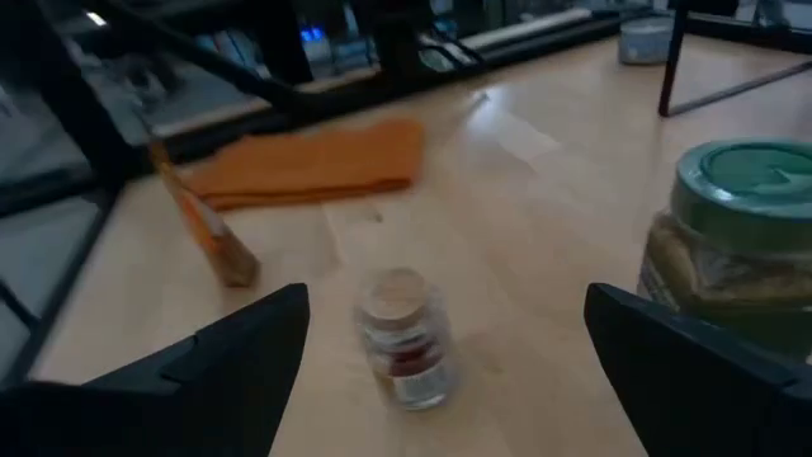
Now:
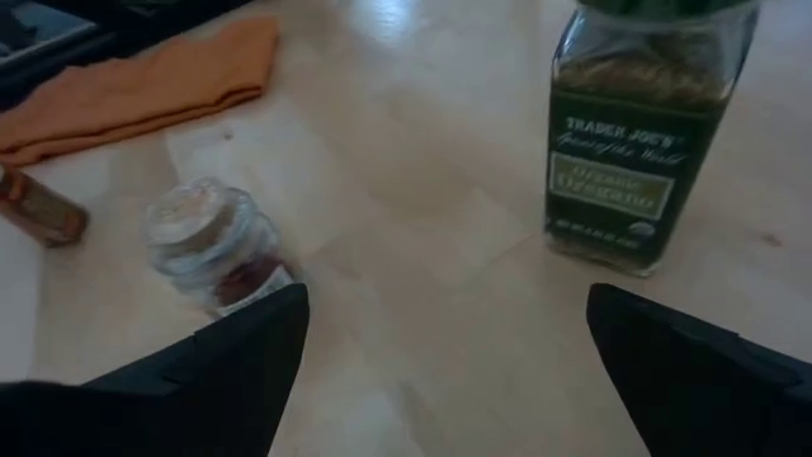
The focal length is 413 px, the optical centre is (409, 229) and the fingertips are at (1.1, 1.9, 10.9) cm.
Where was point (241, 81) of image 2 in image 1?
[394, 173]
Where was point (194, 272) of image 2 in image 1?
[390, 344]
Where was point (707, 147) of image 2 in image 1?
out of view
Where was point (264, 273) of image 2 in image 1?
[437, 356]
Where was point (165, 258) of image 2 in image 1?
[372, 328]
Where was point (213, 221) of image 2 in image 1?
[415, 306]
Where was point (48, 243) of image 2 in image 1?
[228, 283]
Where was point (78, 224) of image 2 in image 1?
[250, 271]
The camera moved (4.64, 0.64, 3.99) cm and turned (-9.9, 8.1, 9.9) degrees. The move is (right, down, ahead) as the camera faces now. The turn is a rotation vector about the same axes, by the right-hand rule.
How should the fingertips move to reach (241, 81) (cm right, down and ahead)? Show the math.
In image 1: (394, 173)
Lens distortion: small
Without the rotation = (394, 173) rotated by (9.9, -8.1, -9.9) degrees = (317, 105)
Disparity in x = 317 - 241 = 76 px
Pixels from centre = 317 - 409 = -92 px
Depth = (focal length * move right - pixels from centre * move ahead) / disparity = (413 * 4.64 - (-92) * 3.99) / 76 = (1916.32 - (-367.08)) / 76 = 2283.4 / 76 = 30.0 cm
Right of the camera: about -12.4 cm
Down from the camera: about -10.9 cm
Offset = (right, down, depth) - fingertips = (-12.4, -10.9, 30.0) - (1.1, 1.9, 10.9) = (-13.5, -12.8, 19.1) cm
Is that point where the fingertips would close? no
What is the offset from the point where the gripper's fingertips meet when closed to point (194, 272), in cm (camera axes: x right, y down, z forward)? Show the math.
In image 1: (390, 344)
Lens distortion: small
Without the rotation = (390, 344) rotated by (9.9, -8.1, -9.9) degrees = (346, 278)
Disparity in x = 346 - 194 = 152 px
Pixels from centre = 346 - 409 = -63 px
Depth = (focal length * move right - pixels from centre * move ahead) / disparity = (413 * 4.64 - (-63) * 3.99) / 152 = (1916.32 - (-251.37)) / 152 = 2167.69 / 152 = 14.3 cm
Right of the camera = (x - centre x) * depth / focal length = (194 - 409) * 14.3 / 413 = -7.4 cm
Down from the camera = (y - centre y) * depth / focal length = (272 - 229) * 14.3 / 413 = 1.5 cm
Offset = (right, down, depth) - fingertips = (-7.4, 1.5, 14.3) - (1.1, 1.9, 10.9) = (-8.5, -0.4, 3.4) cm
Is that point where the fingertips would close? no
